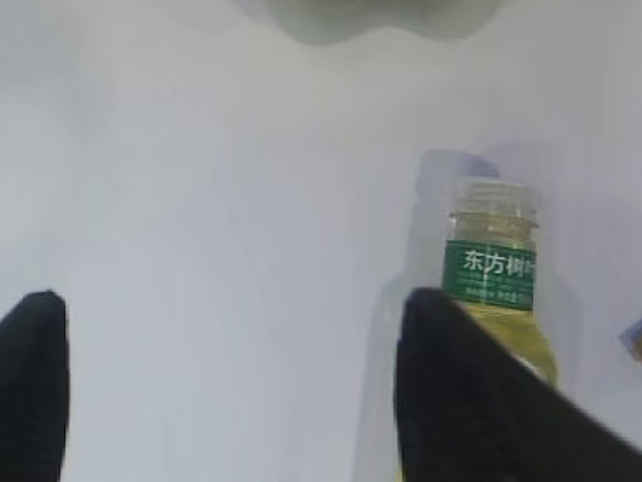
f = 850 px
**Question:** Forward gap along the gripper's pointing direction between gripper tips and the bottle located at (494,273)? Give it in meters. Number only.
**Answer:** 0.234

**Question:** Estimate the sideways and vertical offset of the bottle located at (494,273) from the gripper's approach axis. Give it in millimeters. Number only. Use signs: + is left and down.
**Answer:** -121, 127

